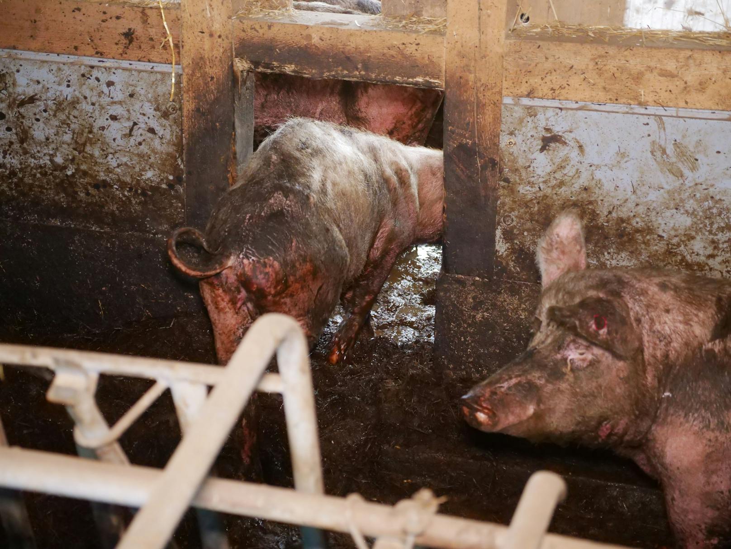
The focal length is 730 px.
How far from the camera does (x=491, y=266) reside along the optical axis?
4.24 metres

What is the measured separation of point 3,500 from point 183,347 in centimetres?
300

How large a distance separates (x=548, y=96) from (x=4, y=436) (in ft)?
9.97

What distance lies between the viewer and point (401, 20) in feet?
13.3

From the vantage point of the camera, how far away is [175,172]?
4.43m

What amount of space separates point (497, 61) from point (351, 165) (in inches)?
43.9

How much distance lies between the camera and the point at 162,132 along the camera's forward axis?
4.35 m

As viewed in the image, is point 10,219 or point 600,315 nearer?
point 600,315

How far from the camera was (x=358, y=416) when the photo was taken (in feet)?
13.1

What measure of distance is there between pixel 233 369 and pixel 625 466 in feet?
9.93

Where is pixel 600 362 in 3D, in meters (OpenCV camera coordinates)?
(0.87, 0.32, 2.69)

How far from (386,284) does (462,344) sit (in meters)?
1.56

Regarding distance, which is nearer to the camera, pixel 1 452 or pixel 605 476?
pixel 1 452

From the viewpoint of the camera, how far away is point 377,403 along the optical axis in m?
4.09

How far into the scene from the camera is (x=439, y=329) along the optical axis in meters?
4.47

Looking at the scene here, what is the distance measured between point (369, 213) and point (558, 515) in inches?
81.5

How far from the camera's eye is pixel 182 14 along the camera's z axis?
4016 millimetres

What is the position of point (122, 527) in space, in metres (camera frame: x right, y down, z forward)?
(-0.56, 0.58, 1.68)

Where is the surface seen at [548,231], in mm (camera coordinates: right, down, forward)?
(775, -181, 3078)

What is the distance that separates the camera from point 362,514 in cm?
105

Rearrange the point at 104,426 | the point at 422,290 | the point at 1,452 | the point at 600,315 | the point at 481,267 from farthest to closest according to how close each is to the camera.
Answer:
the point at 422,290
the point at 481,267
the point at 600,315
the point at 104,426
the point at 1,452

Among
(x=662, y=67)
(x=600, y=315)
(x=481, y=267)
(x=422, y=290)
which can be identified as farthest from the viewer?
(x=422, y=290)

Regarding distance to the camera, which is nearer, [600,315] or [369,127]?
[600,315]
